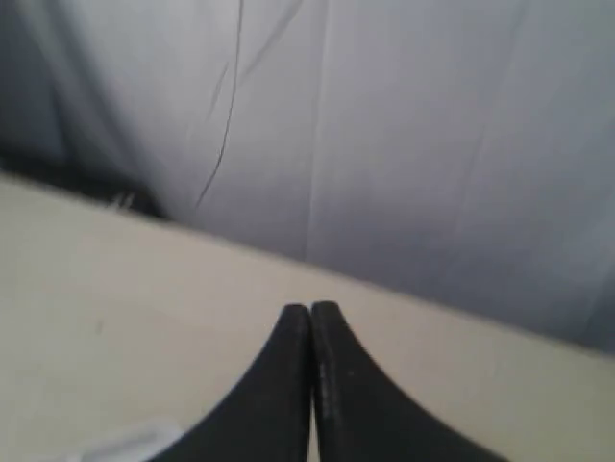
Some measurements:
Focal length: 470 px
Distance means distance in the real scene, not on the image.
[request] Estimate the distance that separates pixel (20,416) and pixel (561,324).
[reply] 0.779 metres
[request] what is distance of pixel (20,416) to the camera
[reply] 0.515 metres
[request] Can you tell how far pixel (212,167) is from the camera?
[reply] 0.961 metres
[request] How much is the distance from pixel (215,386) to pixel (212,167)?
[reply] 0.500 metres
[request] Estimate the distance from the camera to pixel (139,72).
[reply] 0.915 metres
